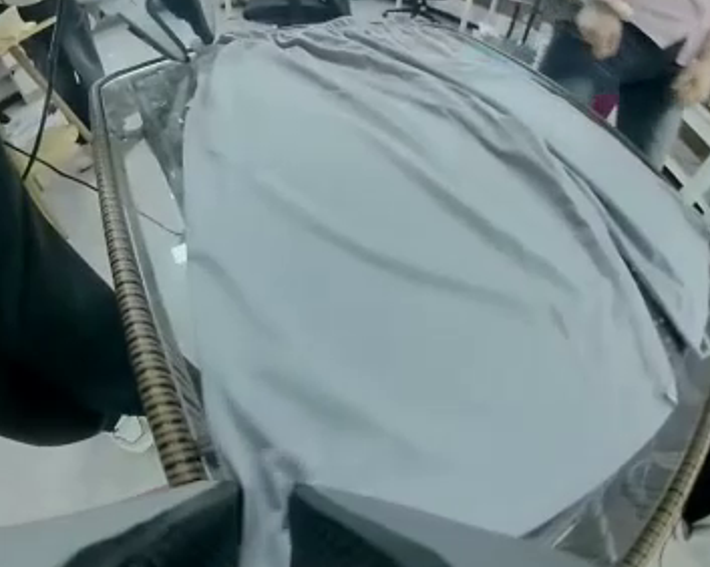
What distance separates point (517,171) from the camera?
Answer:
Approximately 28.1 centimeters.
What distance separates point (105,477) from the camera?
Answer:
Approximately 51.7 centimeters.
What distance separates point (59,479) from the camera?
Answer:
Approximately 48.2 centimeters.
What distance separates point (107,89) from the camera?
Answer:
Approximately 26.0 centimeters.
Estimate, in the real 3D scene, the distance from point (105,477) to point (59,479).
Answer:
Around 19.4 centimeters, point to point.
